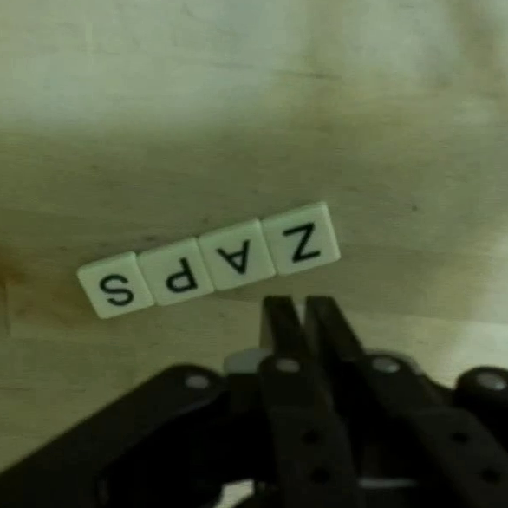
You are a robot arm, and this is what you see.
Grasp planning: width of the pale tile-like block at x=111, y=278? 1.9 cm wide.
